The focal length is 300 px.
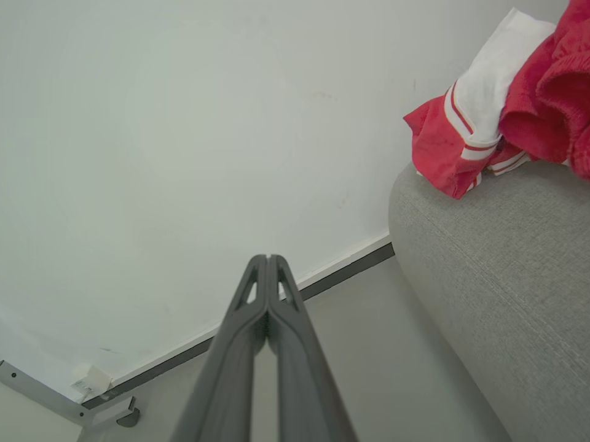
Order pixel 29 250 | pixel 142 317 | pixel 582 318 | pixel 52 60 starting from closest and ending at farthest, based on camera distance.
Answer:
pixel 582 318 → pixel 52 60 → pixel 29 250 → pixel 142 317

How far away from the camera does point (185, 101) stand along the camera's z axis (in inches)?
22.64

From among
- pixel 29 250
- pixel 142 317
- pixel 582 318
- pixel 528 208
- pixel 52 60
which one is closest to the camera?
pixel 582 318

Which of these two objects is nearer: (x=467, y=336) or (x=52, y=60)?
(x=467, y=336)

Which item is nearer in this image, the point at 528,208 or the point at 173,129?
the point at 528,208

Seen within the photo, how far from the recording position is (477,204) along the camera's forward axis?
291 millimetres

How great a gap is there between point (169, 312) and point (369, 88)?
742mm

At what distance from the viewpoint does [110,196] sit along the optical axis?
2.096 ft

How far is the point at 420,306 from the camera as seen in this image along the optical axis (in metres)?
0.64

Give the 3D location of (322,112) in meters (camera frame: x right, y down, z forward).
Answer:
(0.051, -0.214, 0.612)

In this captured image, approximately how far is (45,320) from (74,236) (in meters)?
0.34

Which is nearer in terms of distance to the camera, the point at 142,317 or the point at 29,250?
the point at 29,250

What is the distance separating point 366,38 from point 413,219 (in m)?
0.38

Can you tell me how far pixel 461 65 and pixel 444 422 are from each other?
0.63 meters

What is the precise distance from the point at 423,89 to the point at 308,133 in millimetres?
233

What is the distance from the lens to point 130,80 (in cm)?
54.7

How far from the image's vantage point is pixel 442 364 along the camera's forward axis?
521 millimetres

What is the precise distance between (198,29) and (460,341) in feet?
2.00

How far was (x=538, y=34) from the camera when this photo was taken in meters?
0.25

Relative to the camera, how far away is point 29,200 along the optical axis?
24.51 inches

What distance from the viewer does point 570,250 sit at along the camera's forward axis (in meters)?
0.21

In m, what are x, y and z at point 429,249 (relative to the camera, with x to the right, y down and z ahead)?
(0.145, 0.031, 0.332)

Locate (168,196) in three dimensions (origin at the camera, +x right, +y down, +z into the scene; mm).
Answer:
(-285, -55, 655)
